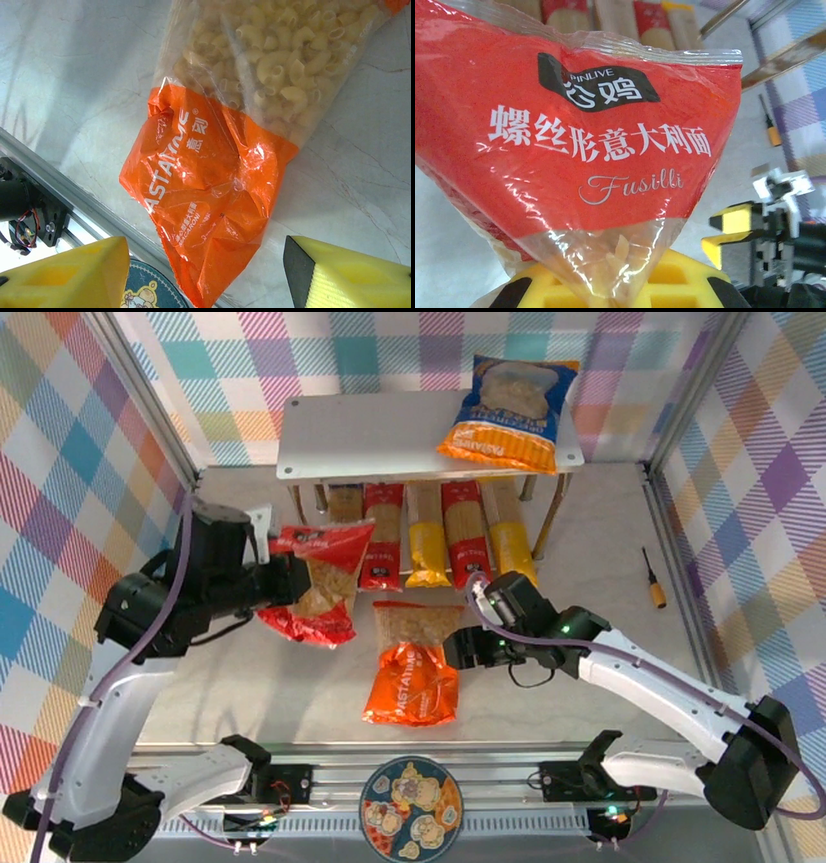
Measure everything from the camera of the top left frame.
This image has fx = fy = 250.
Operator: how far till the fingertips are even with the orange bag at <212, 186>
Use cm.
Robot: 11 centimetres
